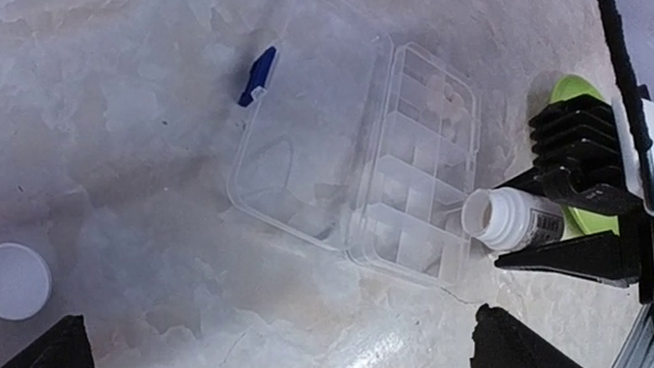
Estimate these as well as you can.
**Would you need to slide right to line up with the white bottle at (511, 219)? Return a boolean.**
True

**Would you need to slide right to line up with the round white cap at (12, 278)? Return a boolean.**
False

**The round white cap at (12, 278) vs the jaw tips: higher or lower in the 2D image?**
In the 2D image, the round white cap at (12, 278) appears higher than the jaw tips.

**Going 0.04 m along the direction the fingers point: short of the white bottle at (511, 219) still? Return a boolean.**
True

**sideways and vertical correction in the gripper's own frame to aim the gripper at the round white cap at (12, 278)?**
It's 96 mm to the left and 24 mm down.

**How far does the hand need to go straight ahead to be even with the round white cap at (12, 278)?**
35 mm ahead.

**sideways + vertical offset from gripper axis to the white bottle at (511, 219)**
To center the white bottle at (511, 219) on the tool axis, the gripper moves 113 mm to the right and 43 mm down.

